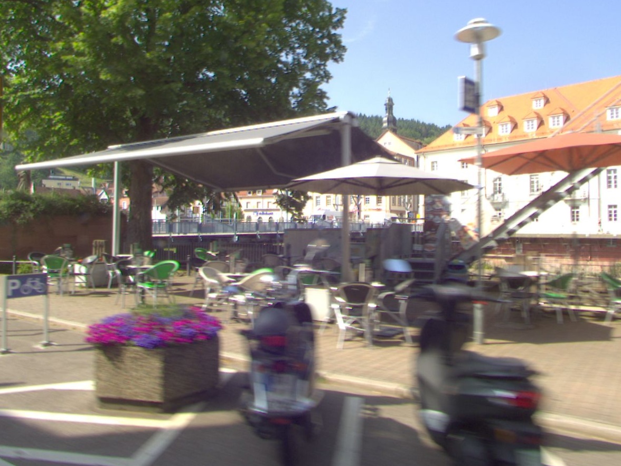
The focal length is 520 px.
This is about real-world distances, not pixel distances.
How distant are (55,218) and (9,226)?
1.39 meters

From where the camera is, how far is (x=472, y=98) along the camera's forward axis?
6650 mm

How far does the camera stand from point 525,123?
60762mm

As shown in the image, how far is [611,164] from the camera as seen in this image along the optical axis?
9668 mm

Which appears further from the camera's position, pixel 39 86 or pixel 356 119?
pixel 39 86

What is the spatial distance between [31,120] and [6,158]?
1.70 m

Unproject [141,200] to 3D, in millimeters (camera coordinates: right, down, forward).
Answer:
(-5223, -979, 16160)

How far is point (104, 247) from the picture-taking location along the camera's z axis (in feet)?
49.2

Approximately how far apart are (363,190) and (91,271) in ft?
21.3

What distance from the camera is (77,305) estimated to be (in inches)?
370

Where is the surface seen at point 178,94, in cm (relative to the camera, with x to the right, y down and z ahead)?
(-329, -333, 1285)

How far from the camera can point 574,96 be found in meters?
60.9

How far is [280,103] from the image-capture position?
1421 centimetres

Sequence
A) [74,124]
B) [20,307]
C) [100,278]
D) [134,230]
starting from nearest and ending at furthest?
[20,307], [100,278], [74,124], [134,230]

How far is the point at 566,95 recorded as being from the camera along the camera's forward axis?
61.8 meters

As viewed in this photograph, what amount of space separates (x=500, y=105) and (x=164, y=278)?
2609 inches

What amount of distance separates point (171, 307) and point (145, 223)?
7.52 m

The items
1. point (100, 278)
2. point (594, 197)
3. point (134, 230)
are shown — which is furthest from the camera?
point (594, 197)

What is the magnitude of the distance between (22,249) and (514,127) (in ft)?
194

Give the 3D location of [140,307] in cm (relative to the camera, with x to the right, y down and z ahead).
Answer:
(-301, 127, 933)

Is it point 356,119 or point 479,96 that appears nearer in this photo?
point 479,96

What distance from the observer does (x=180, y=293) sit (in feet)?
39.0

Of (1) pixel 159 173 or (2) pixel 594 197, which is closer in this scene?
(1) pixel 159 173
